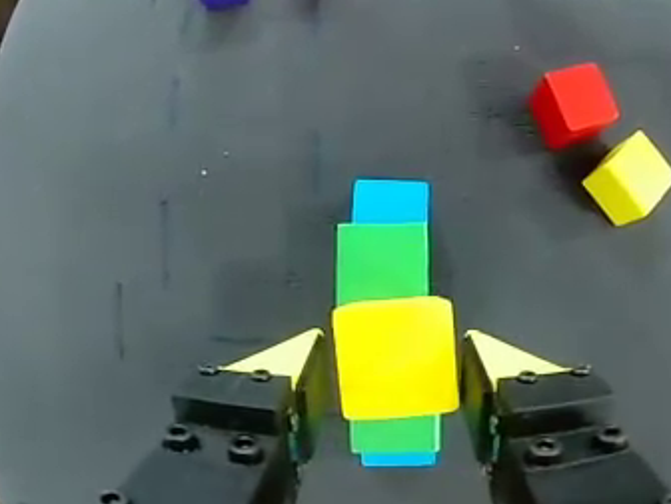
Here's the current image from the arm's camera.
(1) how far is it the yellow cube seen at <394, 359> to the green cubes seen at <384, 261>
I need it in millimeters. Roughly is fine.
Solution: 44 millimeters
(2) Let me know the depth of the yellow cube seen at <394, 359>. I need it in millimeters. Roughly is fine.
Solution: 105 millimeters
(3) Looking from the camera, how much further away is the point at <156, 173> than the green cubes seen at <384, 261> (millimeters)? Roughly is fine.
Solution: 79 millimeters
